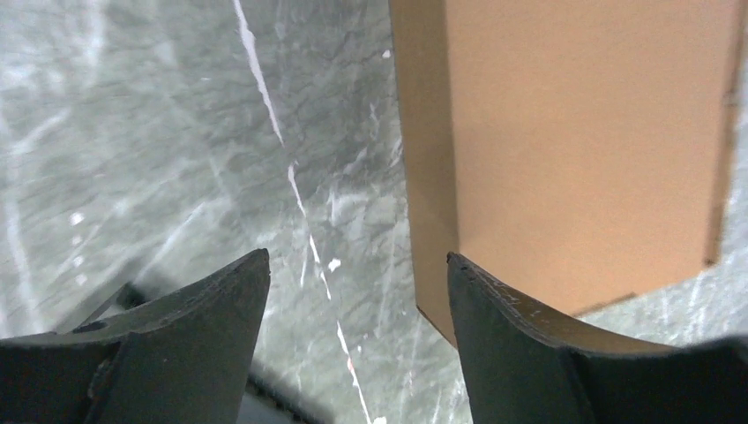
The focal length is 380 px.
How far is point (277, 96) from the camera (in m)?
0.194
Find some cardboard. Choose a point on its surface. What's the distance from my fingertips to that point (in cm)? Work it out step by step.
Where the fingertips would meet: pixel (357, 259), depth ≈ 14.9 cm
Cardboard: pixel (570, 105), depth ≈ 18.2 cm
Ahead = object depth - fingertip depth = 18.2 - 14.9 = 3.3 cm
Right of the fingertips ≈ 10.1 cm
Down from the fingertips ≈ -7.0 cm
Total distance = √(ahead² + right² + down²) = √(3.3² + 10.1² + (-7.0)²) = 12.7 cm
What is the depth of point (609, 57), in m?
0.184
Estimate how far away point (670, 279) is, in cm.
23.6
